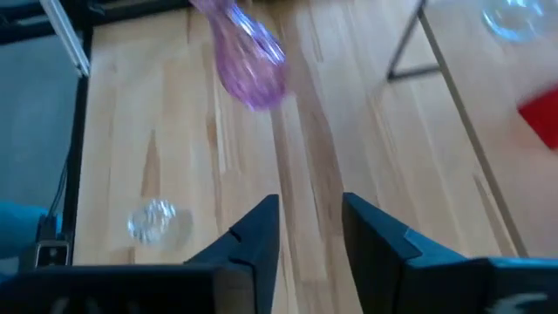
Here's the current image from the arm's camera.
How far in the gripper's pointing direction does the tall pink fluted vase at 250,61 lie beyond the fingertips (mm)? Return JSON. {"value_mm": 133}
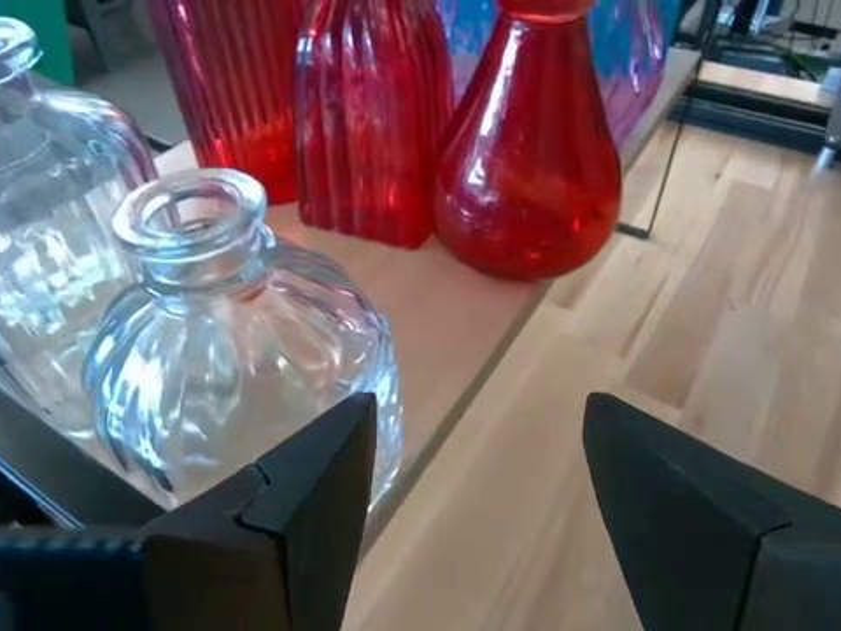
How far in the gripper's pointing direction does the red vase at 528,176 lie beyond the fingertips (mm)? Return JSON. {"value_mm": 88}
